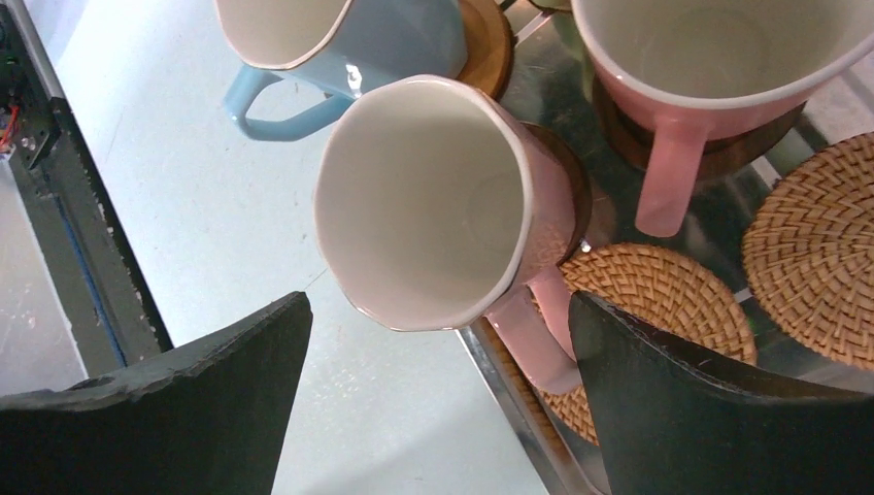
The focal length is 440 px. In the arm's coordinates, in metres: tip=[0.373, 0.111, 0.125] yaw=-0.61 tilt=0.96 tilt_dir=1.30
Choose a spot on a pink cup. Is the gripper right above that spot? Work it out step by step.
Pink cup: pixel (708, 66)
Going straight down, the gripper lands at: (439, 300)
Error right in the picture ≈ 0.090 m
Error up in the picture ≈ 0.100 m
Picture right, in the arm's axes = (cos(yaw), sin(yaw)) = (cos(-0.61), sin(-0.61)) = (0.820, -0.573)
Picture up, in the arm's axes = (-sin(yaw), cos(yaw)) = (0.573, 0.820)
Move = error right · picture right + error up · picture up = 0.090 · (0.820, -0.573) + 0.100 · (0.573, 0.820) = (0.131, 0.030) m
New position = tip + move = (0.373, 0.111) + (0.131, 0.030) = (0.504, 0.141) m
Length of the move = √(0.131² + 0.030²) = 0.134 m
Lined up (within 0.02 m)? 0.134 ≥ 0.02, so no
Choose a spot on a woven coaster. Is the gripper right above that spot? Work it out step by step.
Woven coaster: pixel (808, 237)
Going straight down, the gripper lands at: (439, 300)
Error right in the picture ≈ 0.127 m
Error up in the picture ≈ 0.023 m
Picture right, in the arm's axes = (cos(yaw), sin(yaw)) = (cos(-0.61), sin(-0.61)) = (0.820, -0.573)
Picture up, in the arm's axes = (-sin(yaw), cos(yaw)) = (0.573, 0.820)
Move = error right · picture right + error up · picture up = 0.127 · (0.820, -0.573) + 0.023 · (0.573, 0.820) = (0.117, -0.054) m
New position = tip + move = (0.373, 0.111) + (0.117, -0.054) = (0.490, 0.057) m
Length of the move = √(0.117² + (-0.054)²) = 0.129 m
Lined up (within 0.02 m)? 0.129 ≥ 0.02, so no
